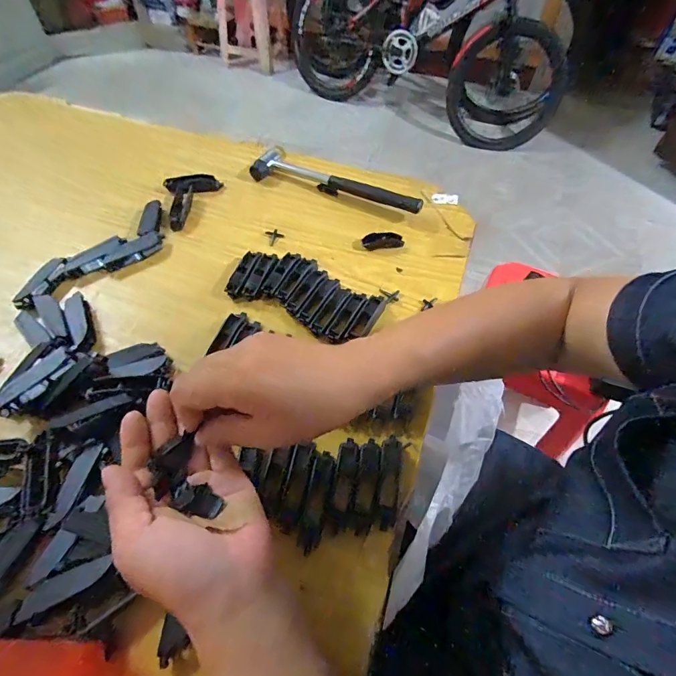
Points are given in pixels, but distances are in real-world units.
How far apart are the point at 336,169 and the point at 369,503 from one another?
0.456 meters

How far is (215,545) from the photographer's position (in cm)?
21.6

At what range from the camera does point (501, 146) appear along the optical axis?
218.5cm

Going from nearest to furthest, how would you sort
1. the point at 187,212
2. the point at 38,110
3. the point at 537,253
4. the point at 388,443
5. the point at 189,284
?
the point at 388,443, the point at 189,284, the point at 187,212, the point at 38,110, the point at 537,253

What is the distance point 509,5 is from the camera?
1.857 m

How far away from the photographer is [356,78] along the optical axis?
2375 millimetres

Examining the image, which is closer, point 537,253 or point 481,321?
point 481,321

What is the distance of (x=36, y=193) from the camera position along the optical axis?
0.540 m

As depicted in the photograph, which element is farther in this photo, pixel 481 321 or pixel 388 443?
pixel 388 443

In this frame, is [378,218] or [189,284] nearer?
[189,284]

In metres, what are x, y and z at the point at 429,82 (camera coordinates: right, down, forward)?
(0.555, -1.552, 2.390)

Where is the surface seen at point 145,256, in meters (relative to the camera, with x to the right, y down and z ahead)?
(-0.229, -0.097, 0.467)

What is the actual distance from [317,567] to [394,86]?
2.681 meters

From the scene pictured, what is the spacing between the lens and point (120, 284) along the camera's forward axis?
44.1 cm

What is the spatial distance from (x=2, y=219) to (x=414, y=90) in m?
2.489

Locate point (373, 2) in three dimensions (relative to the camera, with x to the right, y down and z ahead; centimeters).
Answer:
(18.3, -174.6, 204.6)

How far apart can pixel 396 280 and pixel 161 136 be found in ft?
1.486

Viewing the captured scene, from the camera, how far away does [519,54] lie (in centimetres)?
203.5

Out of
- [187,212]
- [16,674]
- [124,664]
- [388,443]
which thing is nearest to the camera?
[16,674]

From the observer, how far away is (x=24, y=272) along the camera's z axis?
459 millimetres

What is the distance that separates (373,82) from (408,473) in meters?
2.630

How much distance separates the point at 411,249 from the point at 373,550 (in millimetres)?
335

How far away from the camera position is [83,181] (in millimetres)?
560
